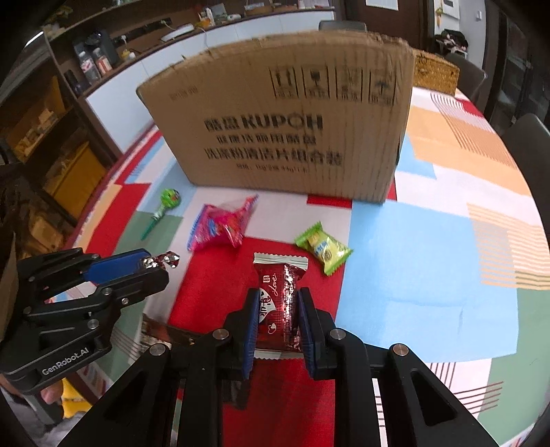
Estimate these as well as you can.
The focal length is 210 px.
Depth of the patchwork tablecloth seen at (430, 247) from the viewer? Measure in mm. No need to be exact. 163 millimetres.
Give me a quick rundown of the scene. A black gripper is reaching over a table with a colourful patchwork cloth, and a second black robot arm comes in from the left. A few small wrapped items lie on the cloth in front of a big cardboard box. Shelves and dark chairs are visible in the background.
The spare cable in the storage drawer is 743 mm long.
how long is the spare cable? 743 mm
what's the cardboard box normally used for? It's for packing, storing or shipping goods.
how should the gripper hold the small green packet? Gently, without crushing it.
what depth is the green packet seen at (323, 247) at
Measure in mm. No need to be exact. 170 millimetres.
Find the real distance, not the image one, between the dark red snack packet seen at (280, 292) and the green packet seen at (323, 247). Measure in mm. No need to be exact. 76 millimetres.
